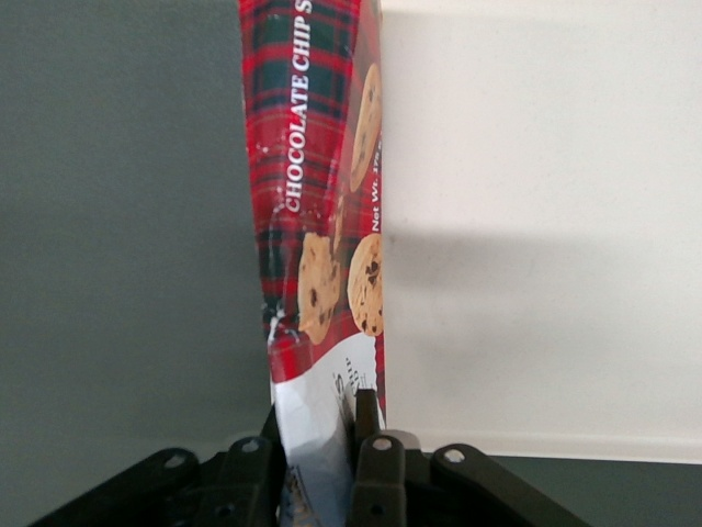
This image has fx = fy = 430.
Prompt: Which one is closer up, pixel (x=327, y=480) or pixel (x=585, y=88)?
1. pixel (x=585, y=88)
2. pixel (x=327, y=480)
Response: 2. pixel (x=327, y=480)

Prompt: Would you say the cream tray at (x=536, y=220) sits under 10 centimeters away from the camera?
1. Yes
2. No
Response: 2. No

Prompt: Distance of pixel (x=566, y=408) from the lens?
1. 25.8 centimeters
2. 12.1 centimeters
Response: 1. 25.8 centimeters

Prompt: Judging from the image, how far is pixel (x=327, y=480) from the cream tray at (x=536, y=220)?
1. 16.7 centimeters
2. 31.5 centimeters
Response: 1. 16.7 centimeters

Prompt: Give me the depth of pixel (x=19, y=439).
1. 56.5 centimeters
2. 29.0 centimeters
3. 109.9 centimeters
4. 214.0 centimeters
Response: 2. 29.0 centimeters

